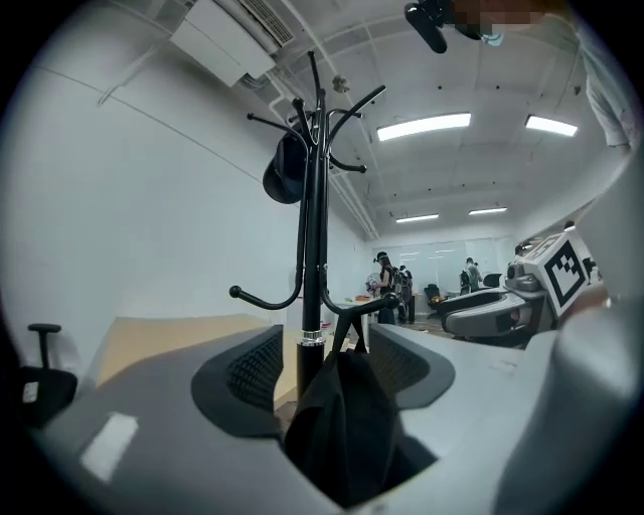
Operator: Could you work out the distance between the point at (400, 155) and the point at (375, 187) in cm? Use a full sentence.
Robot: The distance separating the point at (400, 155) and the point at (375, 187) is roughly 111 cm.
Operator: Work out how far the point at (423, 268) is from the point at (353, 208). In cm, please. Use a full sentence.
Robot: Measured in 3D, the distance from the point at (423, 268) to the point at (353, 208) is 286 cm.
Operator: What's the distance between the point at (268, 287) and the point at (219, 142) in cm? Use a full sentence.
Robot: The actual distance between the point at (268, 287) and the point at (219, 142) is close to 149 cm.
